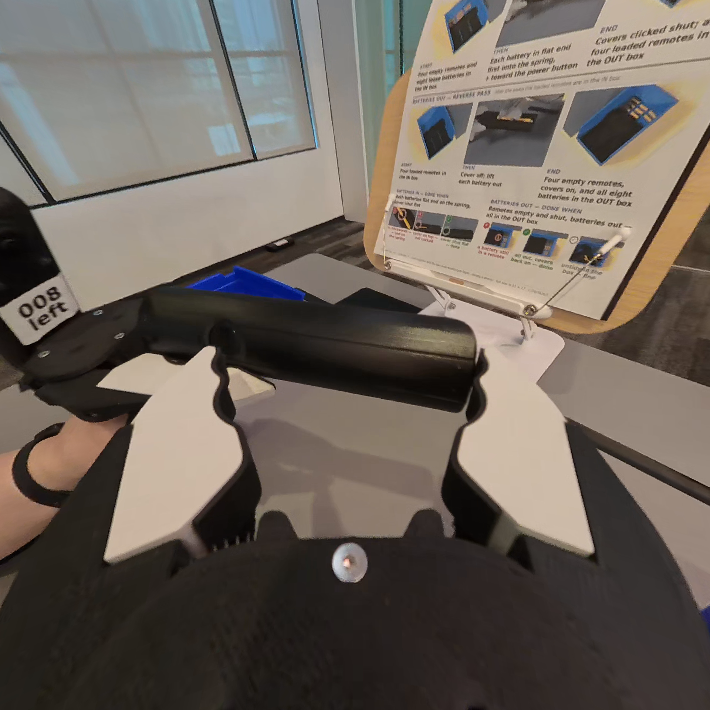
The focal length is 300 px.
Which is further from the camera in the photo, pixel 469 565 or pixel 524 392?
pixel 524 392

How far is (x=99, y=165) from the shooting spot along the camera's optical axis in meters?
2.082

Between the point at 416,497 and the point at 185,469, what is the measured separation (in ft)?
0.939

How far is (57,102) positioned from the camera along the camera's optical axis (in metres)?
1.853

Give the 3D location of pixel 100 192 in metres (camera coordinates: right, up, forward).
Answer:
(-1.826, 1.168, 2.136)

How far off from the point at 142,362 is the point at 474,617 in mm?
188

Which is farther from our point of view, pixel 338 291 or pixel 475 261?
pixel 338 291

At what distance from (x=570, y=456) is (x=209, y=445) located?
9.0 cm

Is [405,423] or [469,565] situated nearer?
[469,565]

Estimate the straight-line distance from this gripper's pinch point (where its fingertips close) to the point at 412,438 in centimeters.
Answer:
25.3

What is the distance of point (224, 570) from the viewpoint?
0.049 metres

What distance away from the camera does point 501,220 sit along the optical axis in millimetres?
316

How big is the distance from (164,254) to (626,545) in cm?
306.3

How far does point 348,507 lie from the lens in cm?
30.8

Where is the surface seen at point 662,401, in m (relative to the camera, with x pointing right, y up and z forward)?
(0.374, -0.057, 0.363)

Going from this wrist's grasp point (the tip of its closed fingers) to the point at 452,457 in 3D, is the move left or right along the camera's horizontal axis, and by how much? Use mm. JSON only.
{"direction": "right", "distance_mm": 25}

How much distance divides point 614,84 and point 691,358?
170.7 cm

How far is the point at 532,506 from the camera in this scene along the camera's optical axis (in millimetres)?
62

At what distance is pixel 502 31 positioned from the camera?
11.29 inches

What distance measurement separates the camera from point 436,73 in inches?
13.13

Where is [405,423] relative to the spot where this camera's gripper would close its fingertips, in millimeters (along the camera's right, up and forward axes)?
(66, -94, 234)

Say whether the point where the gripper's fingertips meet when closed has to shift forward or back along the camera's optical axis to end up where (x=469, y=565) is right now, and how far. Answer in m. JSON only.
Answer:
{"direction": "back", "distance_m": 0.095}

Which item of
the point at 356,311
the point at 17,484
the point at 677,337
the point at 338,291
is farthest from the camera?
the point at 677,337

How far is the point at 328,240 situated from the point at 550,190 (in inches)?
120.73

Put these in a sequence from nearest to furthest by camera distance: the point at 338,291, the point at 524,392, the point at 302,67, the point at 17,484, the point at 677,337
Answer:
the point at 524,392 < the point at 17,484 < the point at 338,291 < the point at 677,337 < the point at 302,67

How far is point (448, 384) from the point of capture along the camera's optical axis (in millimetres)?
124

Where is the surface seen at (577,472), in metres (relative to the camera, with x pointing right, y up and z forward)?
(0.052, -0.027, 0.069)
